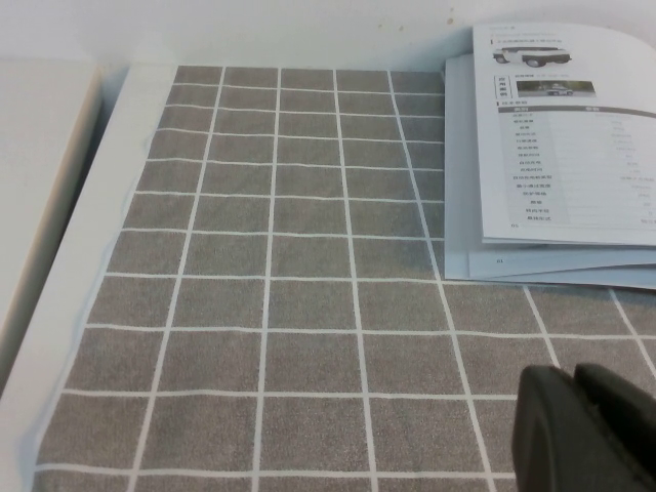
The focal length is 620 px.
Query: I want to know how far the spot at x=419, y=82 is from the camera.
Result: 0.554 m.
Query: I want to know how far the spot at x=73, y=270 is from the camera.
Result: 0.347 m.
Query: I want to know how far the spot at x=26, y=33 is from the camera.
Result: 0.525 m.
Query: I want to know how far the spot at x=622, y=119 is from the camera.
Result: 0.429 m.
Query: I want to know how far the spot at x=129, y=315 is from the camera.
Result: 0.322 m.
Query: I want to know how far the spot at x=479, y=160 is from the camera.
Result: 0.412 m.
